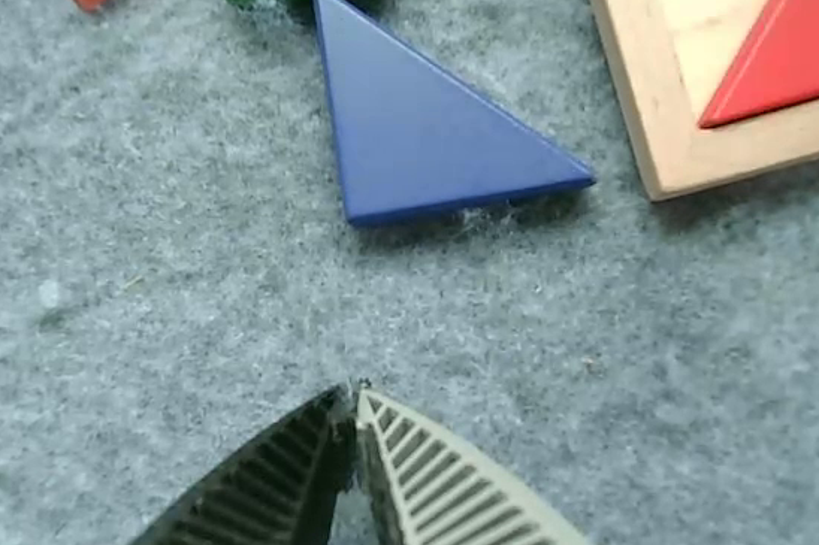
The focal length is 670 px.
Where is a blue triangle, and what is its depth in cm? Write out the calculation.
Position in the image: (423, 130)
Edge pixels: (355, 226), (456, 78)
Size in pixels = √((456 − 355)² + (226 − 78)²) = 179 px
Real size ≈ 3.3 cm
Distance from the camera = focal length × real size / size in pixels = 670 × 3.3 / 179 = 12.4 cm
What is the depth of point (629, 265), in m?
0.131
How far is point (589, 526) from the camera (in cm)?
12.9
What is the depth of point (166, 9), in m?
0.142
